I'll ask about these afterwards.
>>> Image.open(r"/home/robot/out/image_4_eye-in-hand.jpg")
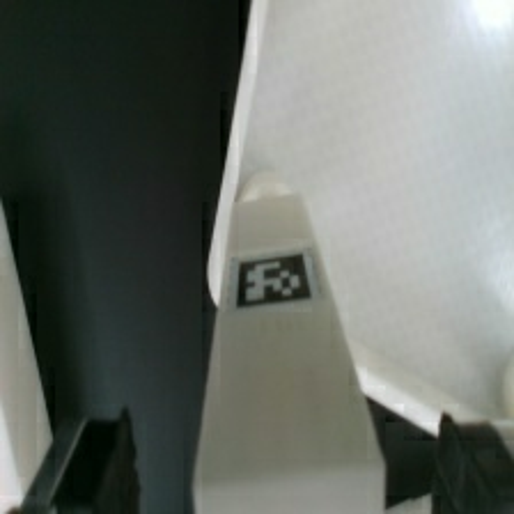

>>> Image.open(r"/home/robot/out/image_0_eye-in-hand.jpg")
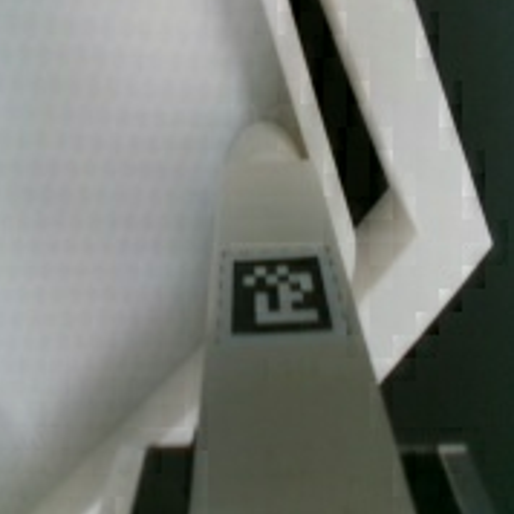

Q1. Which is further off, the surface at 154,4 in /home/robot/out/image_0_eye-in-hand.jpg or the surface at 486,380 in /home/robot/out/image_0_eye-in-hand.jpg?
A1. Of the surface at 154,4 in /home/robot/out/image_0_eye-in-hand.jpg and the surface at 486,380 in /home/robot/out/image_0_eye-in-hand.jpg, the more distant from the viewpoint is the surface at 486,380 in /home/robot/out/image_0_eye-in-hand.jpg.

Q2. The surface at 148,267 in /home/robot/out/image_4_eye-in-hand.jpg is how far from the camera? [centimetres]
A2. Seen from the camera, the surface at 148,267 in /home/robot/out/image_4_eye-in-hand.jpg lies at a depth of 19.7 cm.

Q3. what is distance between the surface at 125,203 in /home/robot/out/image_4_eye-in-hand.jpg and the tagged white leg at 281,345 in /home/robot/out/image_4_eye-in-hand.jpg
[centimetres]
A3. The actual distance between the surface at 125,203 in /home/robot/out/image_4_eye-in-hand.jpg and the tagged white leg at 281,345 in /home/robot/out/image_4_eye-in-hand.jpg is close to 13.3 cm.

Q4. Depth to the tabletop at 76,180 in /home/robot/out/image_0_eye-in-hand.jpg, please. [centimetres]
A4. In camera coordinates, the tabletop at 76,180 in /home/robot/out/image_0_eye-in-hand.jpg has a depth of 17.1 cm.

